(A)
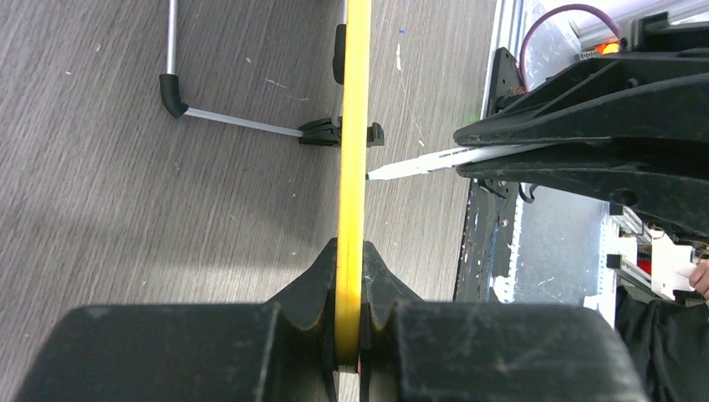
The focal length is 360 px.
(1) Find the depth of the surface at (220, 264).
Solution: 9.5 in
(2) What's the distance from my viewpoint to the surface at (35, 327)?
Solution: 7.1 in
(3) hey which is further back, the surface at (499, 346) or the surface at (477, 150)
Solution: the surface at (477, 150)
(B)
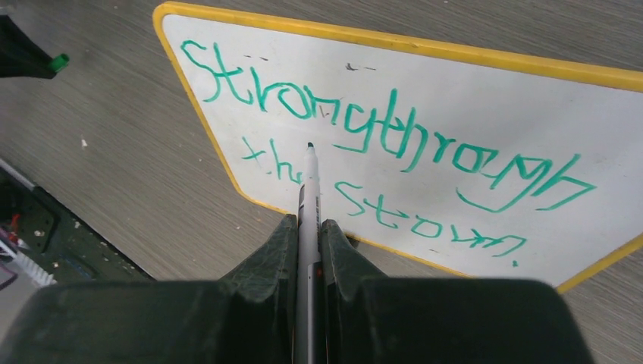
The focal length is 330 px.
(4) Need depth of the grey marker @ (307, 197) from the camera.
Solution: 5.8 in
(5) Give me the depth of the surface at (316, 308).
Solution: 3.8 in
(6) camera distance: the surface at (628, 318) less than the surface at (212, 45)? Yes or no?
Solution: no
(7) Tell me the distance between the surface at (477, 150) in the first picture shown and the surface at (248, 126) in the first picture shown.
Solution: 6.2 in
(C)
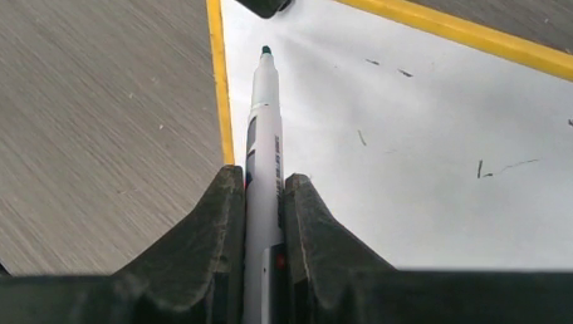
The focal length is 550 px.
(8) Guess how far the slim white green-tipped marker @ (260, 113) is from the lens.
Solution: 6.1 in
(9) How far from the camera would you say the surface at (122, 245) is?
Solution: 15.7 in
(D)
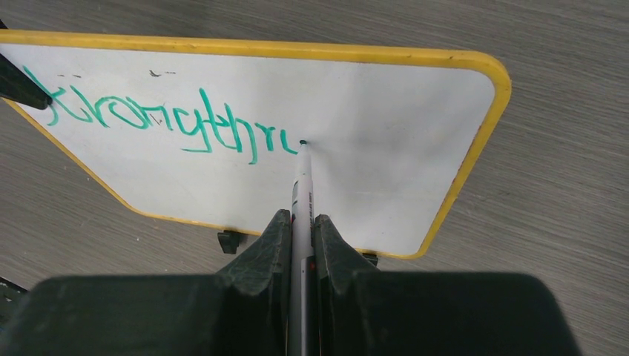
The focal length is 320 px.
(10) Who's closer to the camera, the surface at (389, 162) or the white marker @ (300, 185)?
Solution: the white marker @ (300, 185)
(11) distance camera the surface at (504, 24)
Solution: 11.2 in
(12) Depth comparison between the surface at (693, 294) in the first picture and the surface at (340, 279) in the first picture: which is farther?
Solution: the surface at (693, 294) in the first picture
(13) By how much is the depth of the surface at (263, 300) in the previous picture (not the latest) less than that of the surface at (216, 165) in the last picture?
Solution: 4.9 in
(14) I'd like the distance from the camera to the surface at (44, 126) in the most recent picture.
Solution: 8.9 in
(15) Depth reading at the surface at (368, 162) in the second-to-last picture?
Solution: 8.2 in
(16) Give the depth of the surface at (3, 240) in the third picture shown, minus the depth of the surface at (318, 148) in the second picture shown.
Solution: 7.9 in
